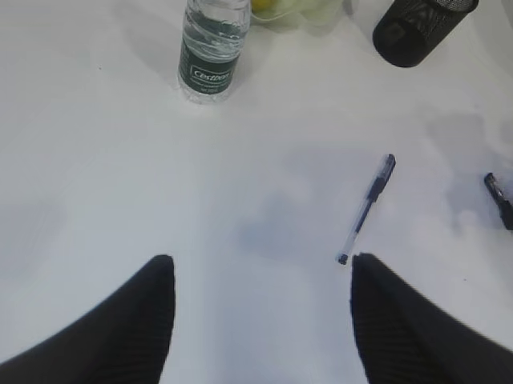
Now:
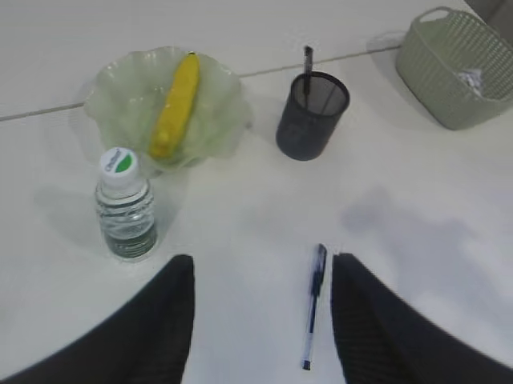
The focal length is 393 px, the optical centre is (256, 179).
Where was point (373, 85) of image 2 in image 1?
[493, 18]
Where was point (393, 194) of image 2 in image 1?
[482, 133]
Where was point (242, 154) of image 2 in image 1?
[335, 38]
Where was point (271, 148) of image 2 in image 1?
[367, 43]
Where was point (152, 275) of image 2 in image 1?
[213, 122]
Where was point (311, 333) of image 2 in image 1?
[356, 232]
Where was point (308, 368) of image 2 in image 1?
[344, 262]
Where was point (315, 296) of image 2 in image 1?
[371, 200]
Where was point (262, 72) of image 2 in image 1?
out of view
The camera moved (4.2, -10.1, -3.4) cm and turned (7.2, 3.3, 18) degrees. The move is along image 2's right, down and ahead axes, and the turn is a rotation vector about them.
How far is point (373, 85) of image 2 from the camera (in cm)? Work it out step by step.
Same point in image 1: (493, 18)
Lens distortion: small
Corrected for the turn = (493, 18) rotated by (-7.2, -3.3, -18) degrees = (404, 20)
Parallax in y = 20 - 85 = -65 px
Pixels from centre = 20 - 179 = -159 px
Depth = (focal length * move down - pixels from centre * move ahead) / parallax = (393 * (-10.1) - (-159) * (-3.4)) / (-65) = (-3969.3 - 540.6) / (-65) = -4509.9 / (-65) = 69.4 cm
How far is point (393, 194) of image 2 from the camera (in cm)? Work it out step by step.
Same point in image 1: (482, 133)
Lens distortion: small
Corrected for the turn = (482, 133) rotated by (-7.2, -3.3, -18) degrees = (433, 121)
Parallax in y = 121 - 194 = -73 px
Pixels from centre = 121 - 179 = -58 px
Depth = (focal length * move down - pixels from centre * move ahead) / parallax = (393 * (-10.1) - (-58) * (-3.4)) / (-73) = (-3969.3 - 197.2) / (-73) = -4166.5 / (-73) = 57.1 cm
